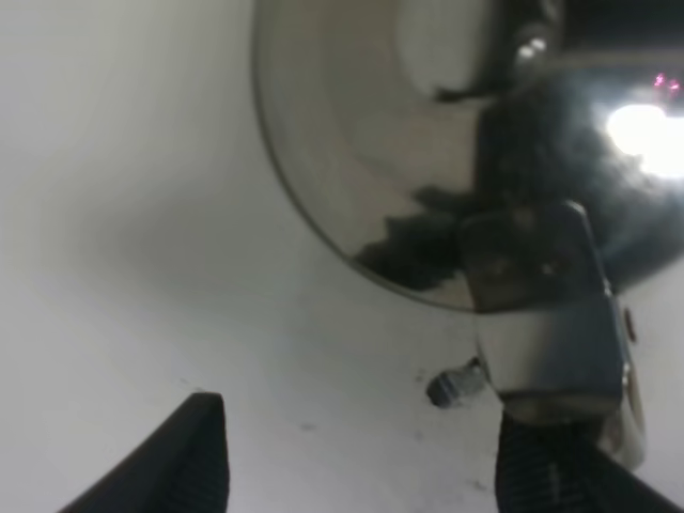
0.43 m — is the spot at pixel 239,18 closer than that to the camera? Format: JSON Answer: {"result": true}
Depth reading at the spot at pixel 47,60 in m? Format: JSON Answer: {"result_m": 0.233}
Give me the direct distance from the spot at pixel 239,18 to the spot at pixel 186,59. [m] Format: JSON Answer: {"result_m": 0.023}
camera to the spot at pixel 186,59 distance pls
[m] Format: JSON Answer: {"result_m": 0.210}
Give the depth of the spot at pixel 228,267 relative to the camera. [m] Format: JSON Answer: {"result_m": 0.215}
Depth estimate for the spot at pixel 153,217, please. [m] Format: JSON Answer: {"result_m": 0.225}
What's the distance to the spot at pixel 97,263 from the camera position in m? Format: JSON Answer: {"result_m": 0.237}
